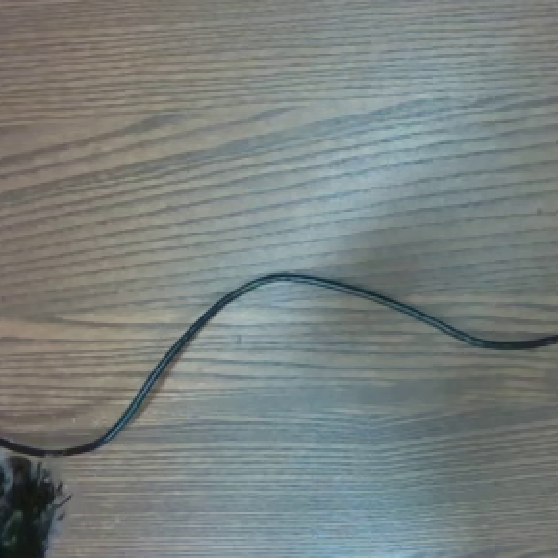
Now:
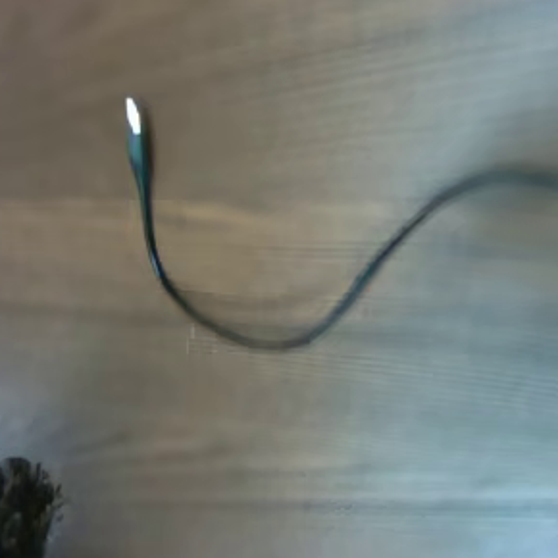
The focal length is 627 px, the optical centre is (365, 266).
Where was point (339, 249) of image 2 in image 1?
[132, 352]
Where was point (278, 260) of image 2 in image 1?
[71, 368]
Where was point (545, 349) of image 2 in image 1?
[325, 426]
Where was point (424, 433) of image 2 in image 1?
[223, 523]
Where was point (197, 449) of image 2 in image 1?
out of view
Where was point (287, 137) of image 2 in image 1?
[78, 251]
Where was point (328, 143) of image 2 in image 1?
[117, 255]
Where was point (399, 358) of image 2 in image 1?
[195, 452]
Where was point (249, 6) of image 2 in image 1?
[38, 135]
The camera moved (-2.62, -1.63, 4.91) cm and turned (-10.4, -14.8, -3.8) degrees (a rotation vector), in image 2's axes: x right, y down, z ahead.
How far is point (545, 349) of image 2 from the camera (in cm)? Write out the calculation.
Match in image 1: (325, 426)
Lens distortion: small
Without the rotation = (325, 426) rotated by (10.4, 14.8, 3.8) degrees = (481, 312)
Disparity in x = 481 − 545 = -64 px
Pixels from centre = 481 − 365 = 116 px
Depth = (focal length × move right − pixels from centre × move ahead) ÷ disparity = (627 × (-2.62) − 116 × 4.91) ÷ (-64) = (-1642.74 − 569.56) ÷ (-64) = -2212.3 ÷ (-64) = 34.6 cm
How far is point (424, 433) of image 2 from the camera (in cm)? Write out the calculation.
Match in image 1: (223, 523)
Lens distortion: small
Without the rotation = (223, 523) rotated by (10.4, 14.8, 3.8) degrees = (379, 389)
Disparity in x = 379 − 424 = -45 px
Pixels from centre = 379 − 365 = 14 px
Depth = (focal length × move right − pixels from centre × move ahead) ÷ disparity = (627 × (-2.62) − 14 × 4.91) ÷ (-45) = (-1642.74 − 68.74) ÷ (-45) = -1711.48 ÷ (-45) = 38.0 cm
